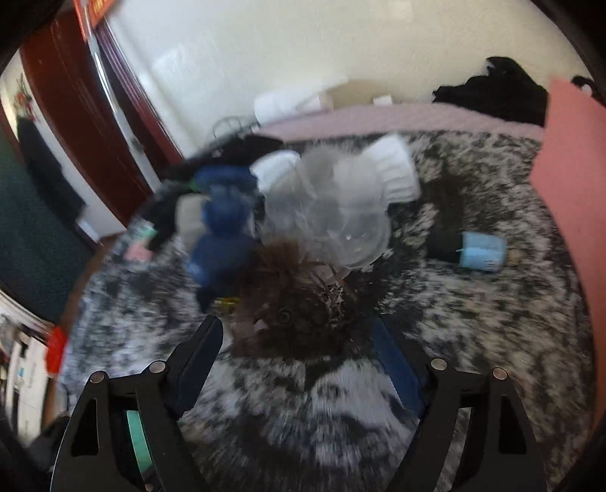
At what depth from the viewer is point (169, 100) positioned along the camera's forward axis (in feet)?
1.690

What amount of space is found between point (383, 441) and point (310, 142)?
1.171ft

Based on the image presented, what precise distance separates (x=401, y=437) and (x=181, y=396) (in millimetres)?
110

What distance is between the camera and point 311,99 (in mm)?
392

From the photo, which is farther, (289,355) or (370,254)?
(370,254)

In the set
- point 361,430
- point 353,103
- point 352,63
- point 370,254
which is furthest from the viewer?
point 353,103

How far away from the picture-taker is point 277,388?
12.9 centimetres

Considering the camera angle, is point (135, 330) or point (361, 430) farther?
point (135, 330)

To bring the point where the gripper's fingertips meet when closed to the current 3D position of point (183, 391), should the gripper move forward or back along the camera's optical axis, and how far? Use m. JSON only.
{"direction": "back", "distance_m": 0.065}

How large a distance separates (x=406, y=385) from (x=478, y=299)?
9.4cm

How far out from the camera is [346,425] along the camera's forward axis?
0.338 feet

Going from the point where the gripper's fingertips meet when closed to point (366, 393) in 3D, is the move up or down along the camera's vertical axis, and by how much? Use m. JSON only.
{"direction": "down", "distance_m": 0.040}

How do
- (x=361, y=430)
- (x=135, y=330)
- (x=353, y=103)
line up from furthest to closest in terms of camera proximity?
(x=353, y=103) → (x=135, y=330) → (x=361, y=430)

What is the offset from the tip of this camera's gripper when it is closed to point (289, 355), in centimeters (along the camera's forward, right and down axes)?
(1.1, -0.6, 2.6)

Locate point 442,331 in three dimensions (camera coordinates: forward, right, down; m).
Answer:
(0.117, 0.088, 0.045)

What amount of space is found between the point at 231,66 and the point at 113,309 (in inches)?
23.05

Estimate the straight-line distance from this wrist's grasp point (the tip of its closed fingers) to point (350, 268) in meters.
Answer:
0.058

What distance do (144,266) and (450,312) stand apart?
1.093 ft

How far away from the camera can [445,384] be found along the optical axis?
2.30 inches

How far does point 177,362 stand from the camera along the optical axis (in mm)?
72

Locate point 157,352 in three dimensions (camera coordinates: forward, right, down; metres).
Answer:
(0.170, -0.127, 0.084)

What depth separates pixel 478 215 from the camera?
0.153 m

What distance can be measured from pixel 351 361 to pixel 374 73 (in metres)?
0.548

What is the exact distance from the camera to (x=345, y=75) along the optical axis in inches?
15.59

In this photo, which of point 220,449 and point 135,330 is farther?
point 135,330

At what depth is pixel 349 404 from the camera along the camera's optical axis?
0.364 feet

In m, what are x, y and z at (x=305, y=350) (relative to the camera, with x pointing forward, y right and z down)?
(0.139, 0.005, 0.058)
